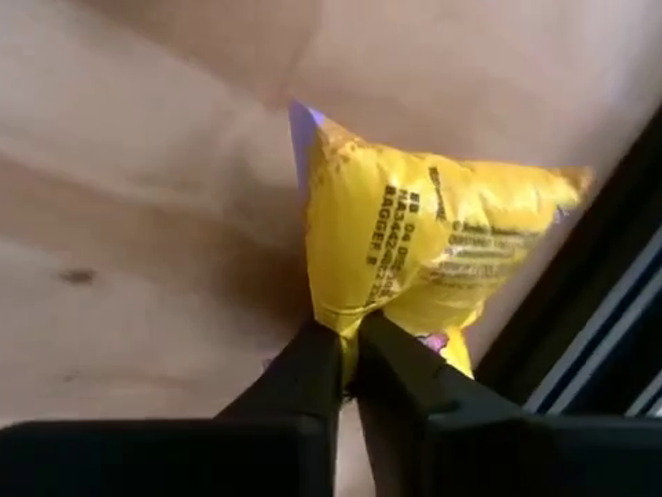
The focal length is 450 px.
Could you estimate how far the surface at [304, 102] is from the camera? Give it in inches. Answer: 3.4 inches
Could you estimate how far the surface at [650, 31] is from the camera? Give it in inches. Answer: 4.4 inches
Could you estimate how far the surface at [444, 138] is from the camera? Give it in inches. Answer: 4.0 inches
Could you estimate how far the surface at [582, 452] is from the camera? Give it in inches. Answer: 1.4 inches
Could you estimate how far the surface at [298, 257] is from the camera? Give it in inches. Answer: 4.0 inches
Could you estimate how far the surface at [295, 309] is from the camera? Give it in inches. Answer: 4.3 inches
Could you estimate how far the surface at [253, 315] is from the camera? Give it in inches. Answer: 4.1 inches
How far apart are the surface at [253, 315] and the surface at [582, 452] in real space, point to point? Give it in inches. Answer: 3.1 inches
